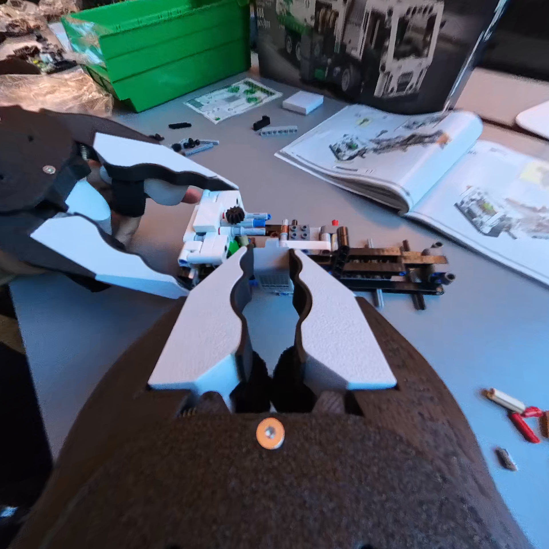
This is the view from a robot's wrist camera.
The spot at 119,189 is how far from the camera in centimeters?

17.5

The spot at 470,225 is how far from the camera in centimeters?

22.4

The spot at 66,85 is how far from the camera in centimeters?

46.2

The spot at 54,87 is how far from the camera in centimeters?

45.7

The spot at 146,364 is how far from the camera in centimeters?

6.8

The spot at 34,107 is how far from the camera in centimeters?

40.1

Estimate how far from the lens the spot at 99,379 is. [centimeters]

17.7

